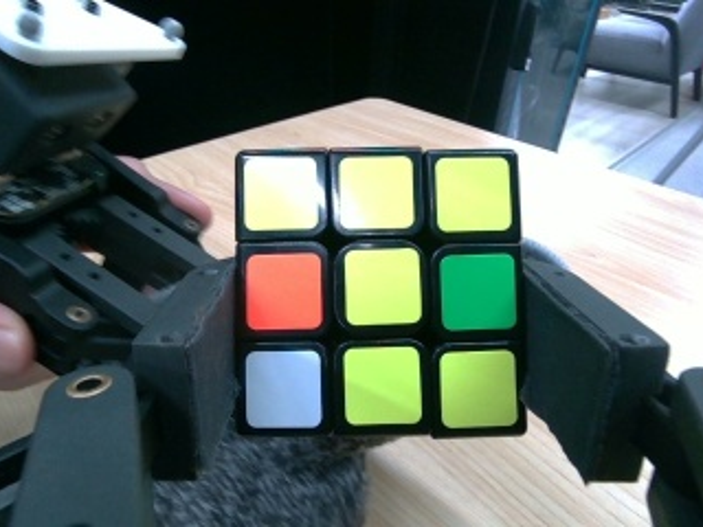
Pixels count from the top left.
which one closer to camera, the spot at (365, 367) or the spot at (36, 363)? Answer in a sentence. The spot at (365, 367) is closer.
I need to know if the spot at (574, 211) is closer than 20 cm to the camera. Answer yes or no. no
If I'm looking through this camera, how far away is the spot at (495, 38)? Tell me briefly. 132.3 cm, roughly.
Estimate the distance between the camera and the spot at (31, 29). Answer in a sentence. I'd say 11.5 cm.
What is the depth value of the spot at (444, 205)? Tell me briefly. About 9.5 cm.
